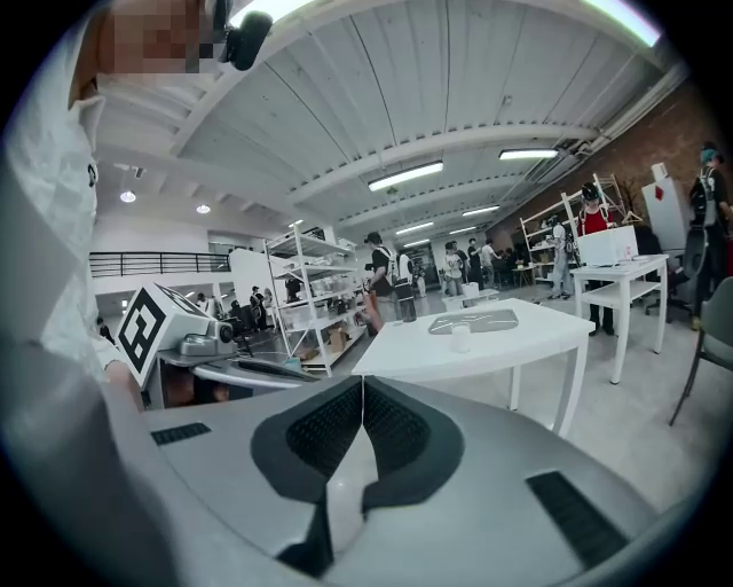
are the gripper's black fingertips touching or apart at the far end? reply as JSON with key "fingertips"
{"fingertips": "touching"}
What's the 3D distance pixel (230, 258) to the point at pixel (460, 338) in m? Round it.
It comes to 9.5 m.
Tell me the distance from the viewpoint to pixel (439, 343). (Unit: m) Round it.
Around 0.6 m.
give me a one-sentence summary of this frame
A fisheye view over a grey gripper with black textured fingers, looking into a large white workshop with tables, shelving racks and a number of people, some wearing backpacks and headgear.
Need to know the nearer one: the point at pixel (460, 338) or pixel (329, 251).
The point at pixel (460, 338) is in front.
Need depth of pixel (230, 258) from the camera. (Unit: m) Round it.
7.0 m.
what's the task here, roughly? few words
Probably collecting manipulation data with hand-held grippers
